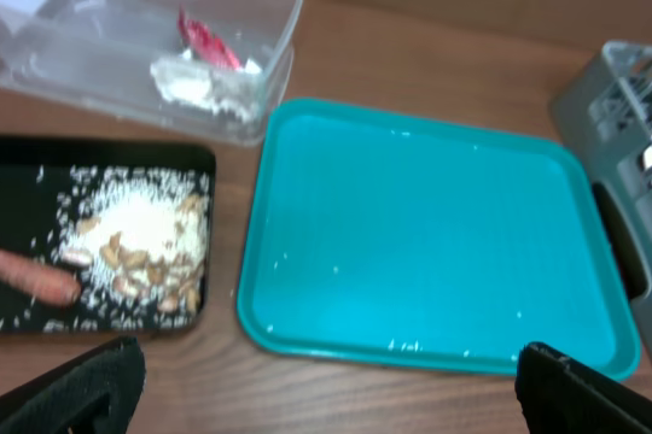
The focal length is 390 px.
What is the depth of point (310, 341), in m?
0.36
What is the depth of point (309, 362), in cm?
35.3
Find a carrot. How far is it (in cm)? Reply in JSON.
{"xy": [45, 282], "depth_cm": 31.4}
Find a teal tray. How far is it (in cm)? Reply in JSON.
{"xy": [429, 261], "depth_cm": 41.9}
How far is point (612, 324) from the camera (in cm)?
42.1
